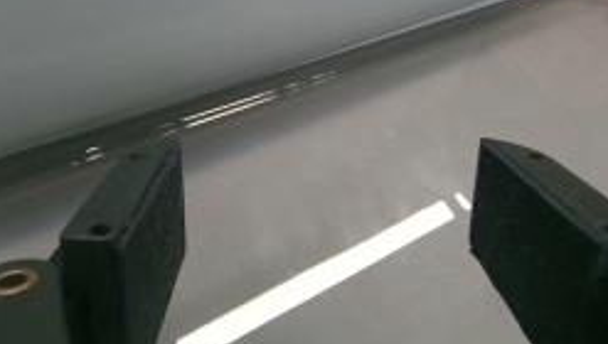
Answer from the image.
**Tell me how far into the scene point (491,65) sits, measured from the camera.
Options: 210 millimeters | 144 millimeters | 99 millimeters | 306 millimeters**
210 millimeters

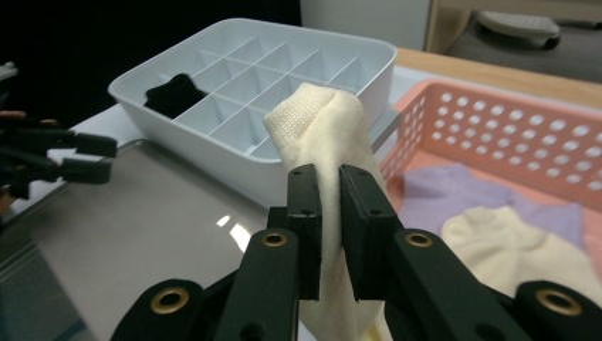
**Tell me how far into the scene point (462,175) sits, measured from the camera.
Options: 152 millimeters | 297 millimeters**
297 millimeters

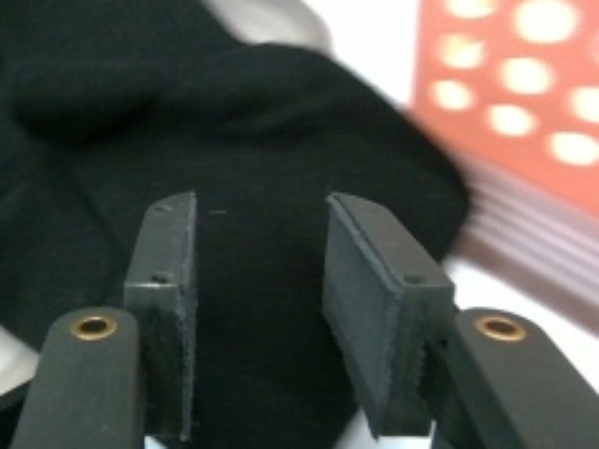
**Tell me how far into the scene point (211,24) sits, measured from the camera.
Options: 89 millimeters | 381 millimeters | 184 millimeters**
184 millimeters

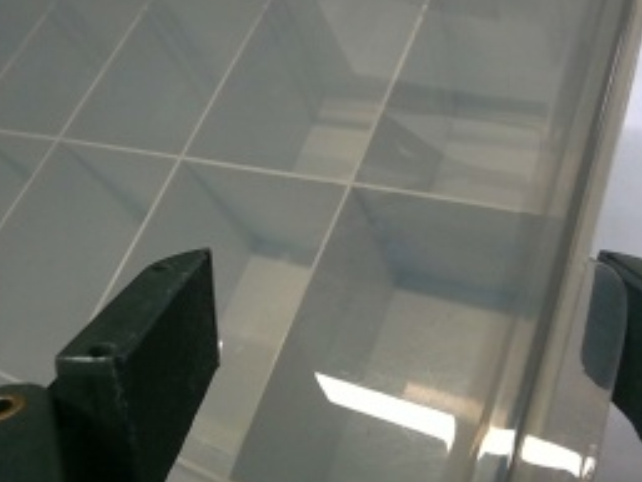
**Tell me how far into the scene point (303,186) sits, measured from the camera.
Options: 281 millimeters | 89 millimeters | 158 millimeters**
158 millimeters

